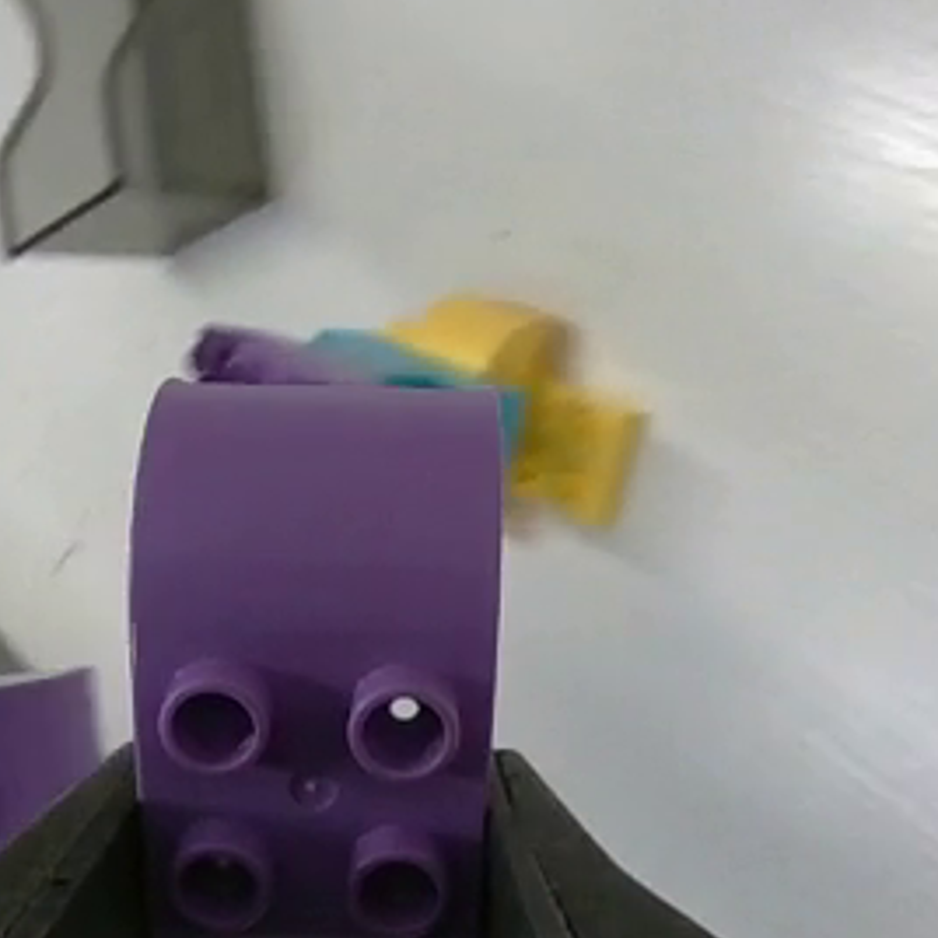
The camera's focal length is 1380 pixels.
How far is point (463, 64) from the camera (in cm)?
39.1
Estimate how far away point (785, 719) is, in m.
0.330
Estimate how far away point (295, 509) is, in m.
0.115
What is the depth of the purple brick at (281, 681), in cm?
11.6
